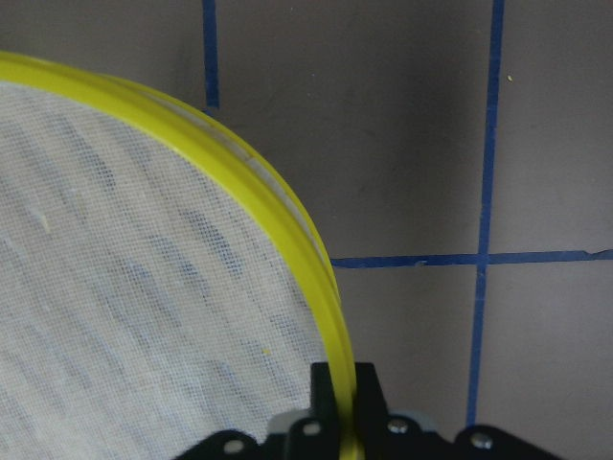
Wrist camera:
pixel (507, 218) or pixel (331, 299) nearer to camera pixel (331, 299)
Does pixel (552, 447) or pixel (258, 436) sit farther from the camera? pixel (552, 447)
Which one is farther, camera-wise: pixel (128, 195) or pixel (592, 178)? pixel (592, 178)
What distance is pixel (544, 363) from the camera at? approximately 0.440 m
Could you work out the distance between pixel (544, 363) and pixel (331, 299)? approximately 0.399 m
